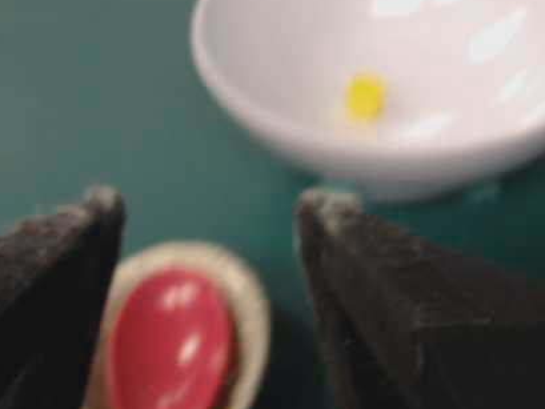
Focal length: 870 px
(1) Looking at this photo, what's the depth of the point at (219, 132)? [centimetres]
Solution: About 37.6 centimetres from the camera.
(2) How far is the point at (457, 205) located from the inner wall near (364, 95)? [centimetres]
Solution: Straight line: 5.6 centimetres.
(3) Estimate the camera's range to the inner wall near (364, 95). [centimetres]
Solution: 34.1 centimetres from the camera.
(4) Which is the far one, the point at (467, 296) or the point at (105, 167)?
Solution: The point at (105, 167), by depth.
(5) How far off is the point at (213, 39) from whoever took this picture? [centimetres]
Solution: It's about 32.3 centimetres away.
